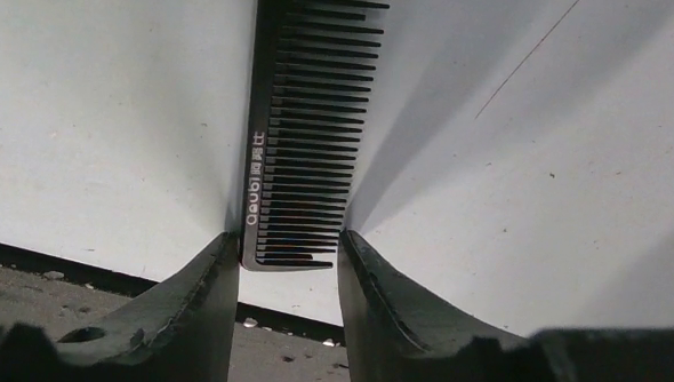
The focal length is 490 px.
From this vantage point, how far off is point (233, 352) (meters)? 0.184 m
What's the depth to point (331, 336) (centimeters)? 18.6 cm
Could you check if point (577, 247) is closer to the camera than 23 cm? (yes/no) Yes
